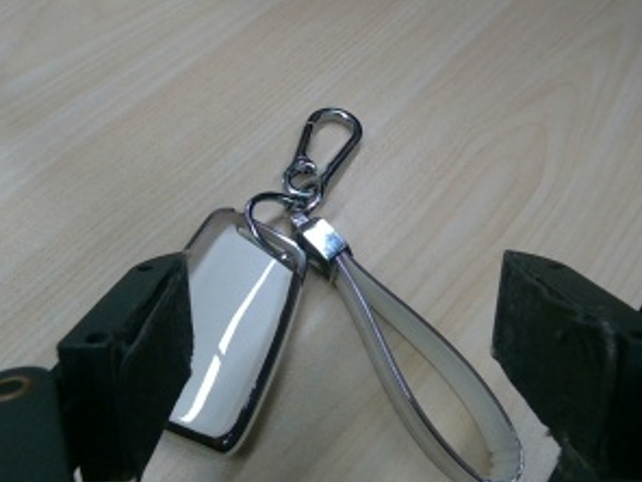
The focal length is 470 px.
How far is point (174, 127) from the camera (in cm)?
18.1
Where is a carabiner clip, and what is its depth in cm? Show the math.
Position in the image: (306, 183)
Edges: (297, 144), (337, 170)
Size in pixels = sqrt((337 - 297)^2 + (170 - 144)^2) = 48 px
True size: about 1.8 cm
Depth = focal length * true size / size in pixels = 470 * 1.8 / 48 = 17.6 cm
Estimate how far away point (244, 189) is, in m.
0.169
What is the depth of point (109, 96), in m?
0.188
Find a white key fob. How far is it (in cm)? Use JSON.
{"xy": [246, 278], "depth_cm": 14.3}
